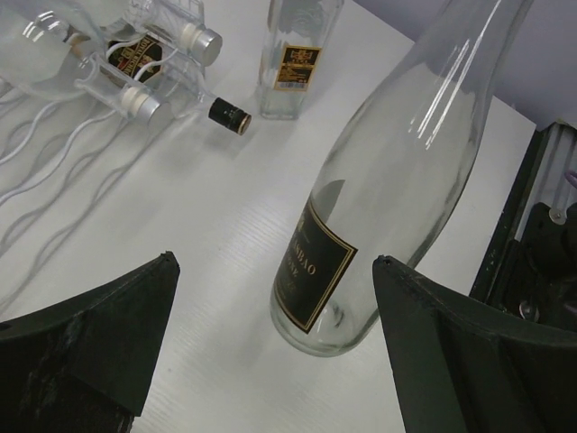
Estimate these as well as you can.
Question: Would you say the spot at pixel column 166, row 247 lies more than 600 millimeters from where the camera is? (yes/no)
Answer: No

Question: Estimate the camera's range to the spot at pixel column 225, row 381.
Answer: 371 millimeters

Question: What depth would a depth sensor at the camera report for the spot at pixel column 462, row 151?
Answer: 184 millimeters

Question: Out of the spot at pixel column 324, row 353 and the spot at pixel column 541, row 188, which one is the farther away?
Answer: The spot at pixel column 541, row 188

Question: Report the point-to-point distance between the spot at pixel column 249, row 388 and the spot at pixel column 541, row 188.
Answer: 559 millimeters

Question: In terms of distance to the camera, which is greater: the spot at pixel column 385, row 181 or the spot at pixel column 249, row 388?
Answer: The spot at pixel column 249, row 388

